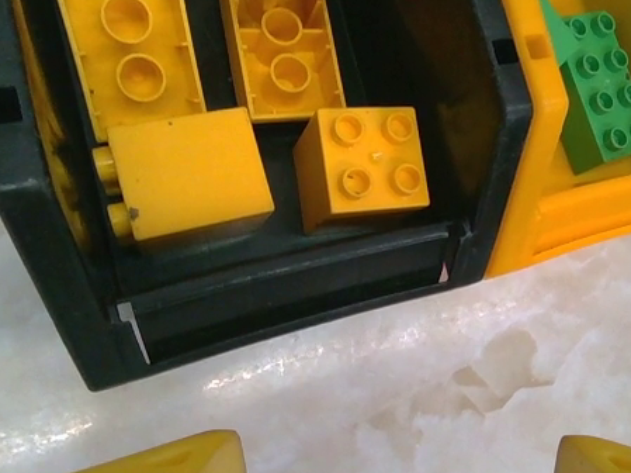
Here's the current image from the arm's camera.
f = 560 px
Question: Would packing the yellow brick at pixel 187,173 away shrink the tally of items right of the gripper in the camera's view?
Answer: no

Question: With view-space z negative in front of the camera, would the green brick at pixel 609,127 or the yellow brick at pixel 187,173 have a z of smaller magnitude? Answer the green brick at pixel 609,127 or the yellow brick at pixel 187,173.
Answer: the yellow brick

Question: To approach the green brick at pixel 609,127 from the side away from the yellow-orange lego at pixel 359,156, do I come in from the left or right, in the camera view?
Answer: right

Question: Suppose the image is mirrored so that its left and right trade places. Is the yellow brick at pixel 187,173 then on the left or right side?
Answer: right

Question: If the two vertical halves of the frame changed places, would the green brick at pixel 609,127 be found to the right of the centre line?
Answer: no

